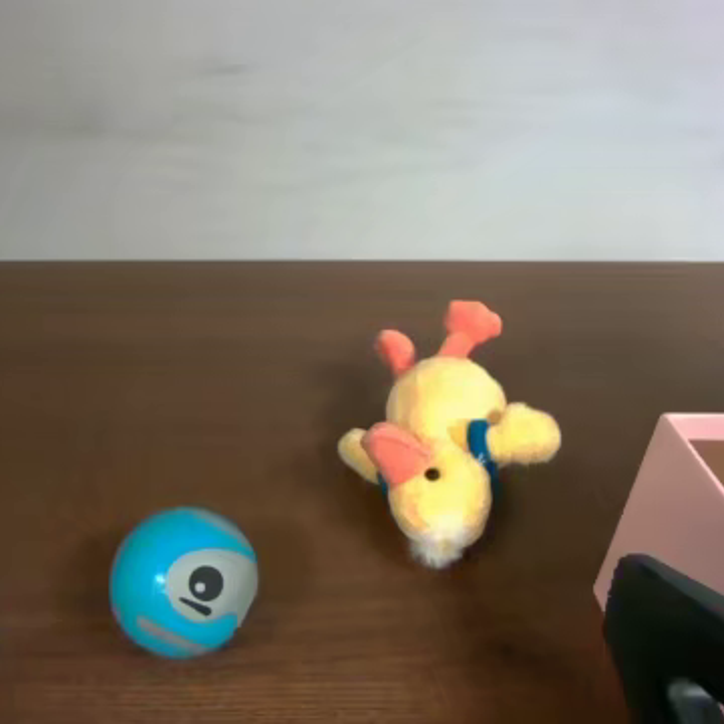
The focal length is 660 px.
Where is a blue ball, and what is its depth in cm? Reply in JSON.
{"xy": [184, 576], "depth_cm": 24.0}
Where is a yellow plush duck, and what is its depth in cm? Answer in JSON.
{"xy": [455, 433], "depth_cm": 32.7}
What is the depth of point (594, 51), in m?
0.541
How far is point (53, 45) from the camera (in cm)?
51.8
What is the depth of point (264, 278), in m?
0.586
